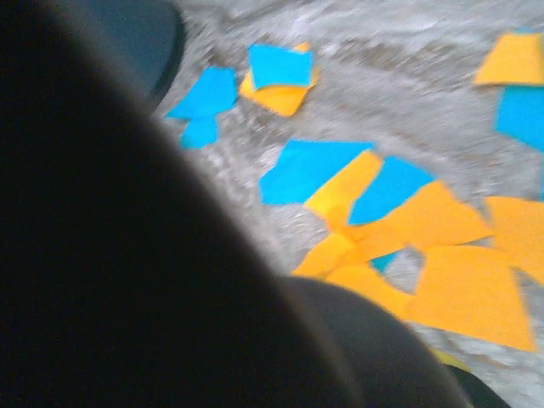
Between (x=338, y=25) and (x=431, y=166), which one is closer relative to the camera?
(x=431, y=166)

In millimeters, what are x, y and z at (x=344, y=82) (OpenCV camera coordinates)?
(62, -105, 286)

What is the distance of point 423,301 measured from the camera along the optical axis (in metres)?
0.210

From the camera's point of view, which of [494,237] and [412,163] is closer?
[494,237]

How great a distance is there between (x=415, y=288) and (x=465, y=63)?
17.2cm

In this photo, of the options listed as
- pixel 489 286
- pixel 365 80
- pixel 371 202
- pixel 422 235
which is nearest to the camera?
pixel 489 286

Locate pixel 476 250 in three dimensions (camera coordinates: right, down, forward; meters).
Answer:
(0.128, 0.029, 0.207)

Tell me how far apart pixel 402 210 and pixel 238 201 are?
0.445ft

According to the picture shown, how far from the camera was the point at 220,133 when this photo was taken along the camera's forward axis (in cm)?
32.6

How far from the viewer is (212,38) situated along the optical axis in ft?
1.235

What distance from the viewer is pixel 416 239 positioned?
22.4 cm

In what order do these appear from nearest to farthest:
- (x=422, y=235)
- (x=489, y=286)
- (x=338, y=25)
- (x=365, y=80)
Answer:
(x=489, y=286) → (x=422, y=235) → (x=365, y=80) → (x=338, y=25)

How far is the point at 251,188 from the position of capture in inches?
11.50

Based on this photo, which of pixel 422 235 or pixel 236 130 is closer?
pixel 422 235

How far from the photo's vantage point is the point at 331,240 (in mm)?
247

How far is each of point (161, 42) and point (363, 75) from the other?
0.750 ft

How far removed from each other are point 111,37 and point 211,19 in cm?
11.8

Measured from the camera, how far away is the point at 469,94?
0.239 meters

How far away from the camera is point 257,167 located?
0.972 ft

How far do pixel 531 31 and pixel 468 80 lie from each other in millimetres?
51

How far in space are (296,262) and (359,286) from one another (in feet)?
0.167

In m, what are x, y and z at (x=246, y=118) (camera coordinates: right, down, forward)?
(-0.025, -0.082, 0.318)

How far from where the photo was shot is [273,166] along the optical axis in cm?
28.9
